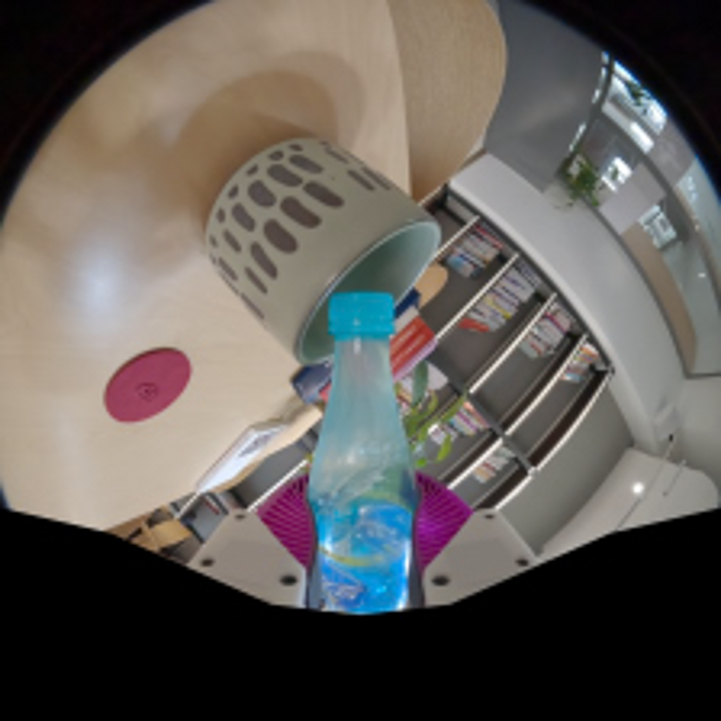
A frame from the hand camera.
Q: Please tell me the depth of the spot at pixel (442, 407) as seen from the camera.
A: 80.4 inches.
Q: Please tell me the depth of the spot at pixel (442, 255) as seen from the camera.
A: 75.4 inches.
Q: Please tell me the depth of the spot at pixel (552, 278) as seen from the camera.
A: 66.1 inches.
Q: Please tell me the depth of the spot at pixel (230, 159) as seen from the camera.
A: 4.0 inches.
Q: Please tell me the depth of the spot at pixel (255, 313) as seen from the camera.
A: 4.7 inches.
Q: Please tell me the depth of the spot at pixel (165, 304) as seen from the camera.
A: 5.7 inches.
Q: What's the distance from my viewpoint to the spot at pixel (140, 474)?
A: 10.3 inches.
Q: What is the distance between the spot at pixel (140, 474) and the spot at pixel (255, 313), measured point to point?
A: 13.4 inches.
